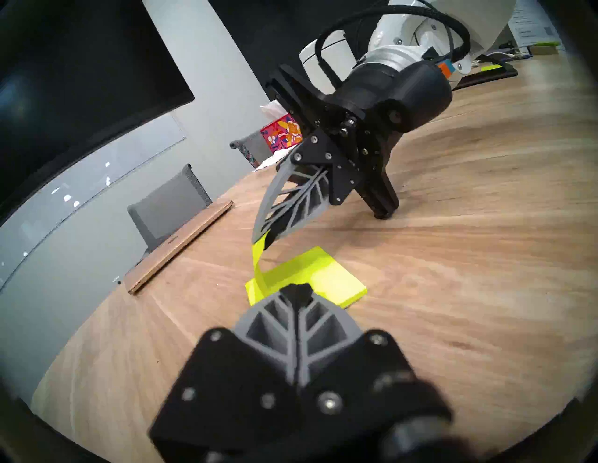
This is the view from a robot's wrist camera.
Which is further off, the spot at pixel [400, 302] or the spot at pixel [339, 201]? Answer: the spot at pixel [339, 201]
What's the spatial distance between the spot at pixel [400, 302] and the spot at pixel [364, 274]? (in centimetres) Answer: about 3.7 cm
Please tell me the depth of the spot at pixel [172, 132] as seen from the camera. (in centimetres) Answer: about 229.3 cm
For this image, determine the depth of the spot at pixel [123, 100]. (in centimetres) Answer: about 25.2 cm
